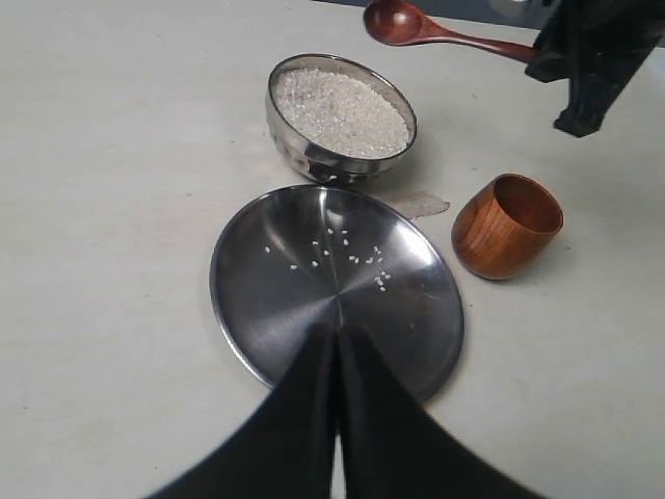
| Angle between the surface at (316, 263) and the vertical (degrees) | 87° |
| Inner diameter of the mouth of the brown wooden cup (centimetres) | 6.2 cm |
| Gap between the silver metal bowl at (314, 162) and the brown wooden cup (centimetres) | 7.2 cm |
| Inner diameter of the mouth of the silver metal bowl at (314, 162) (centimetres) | 13.5 cm |
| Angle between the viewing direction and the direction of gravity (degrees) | 41° |
